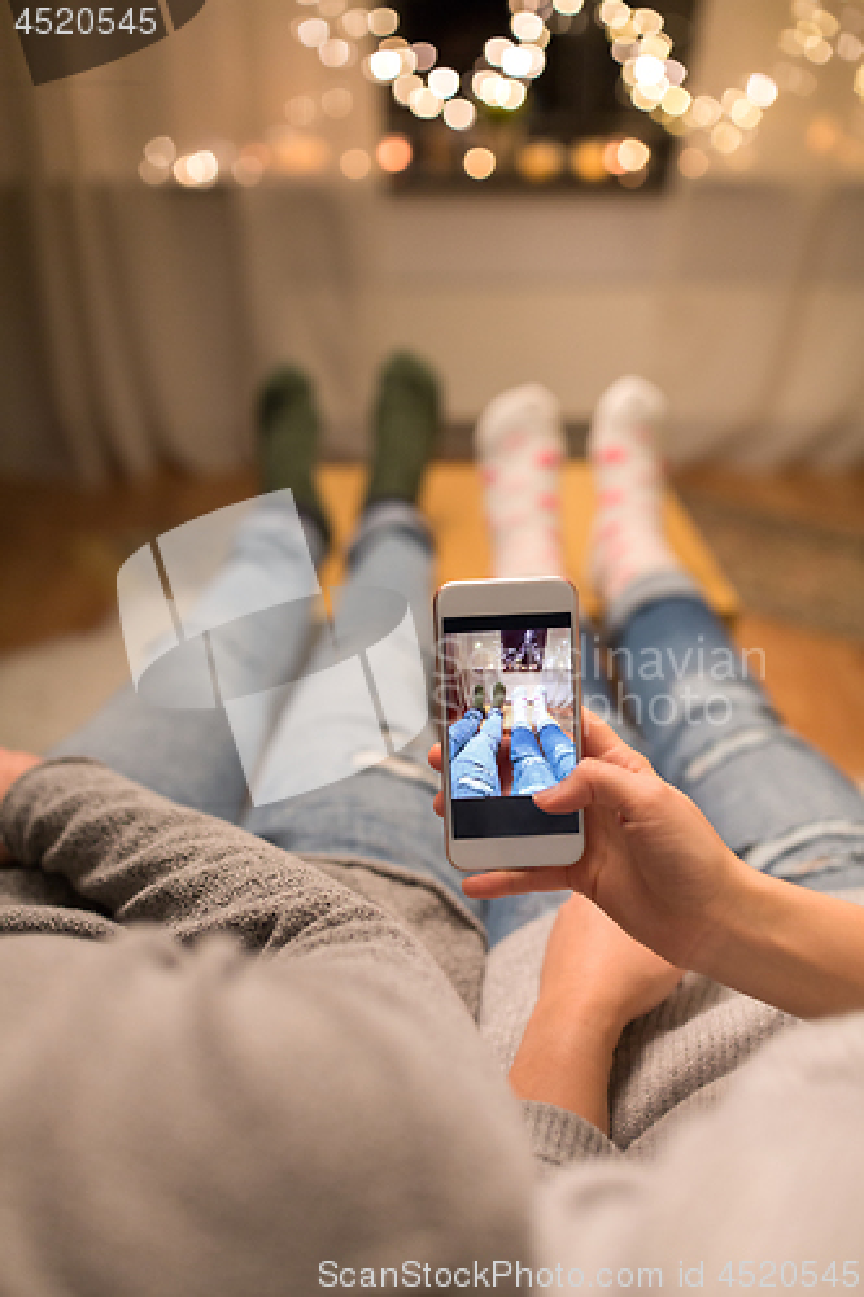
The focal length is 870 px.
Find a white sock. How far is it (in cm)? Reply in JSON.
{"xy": [629, 488], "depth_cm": 95.2}
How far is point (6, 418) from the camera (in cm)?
62.7
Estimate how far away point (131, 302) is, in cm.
67.0
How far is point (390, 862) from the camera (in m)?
0.625
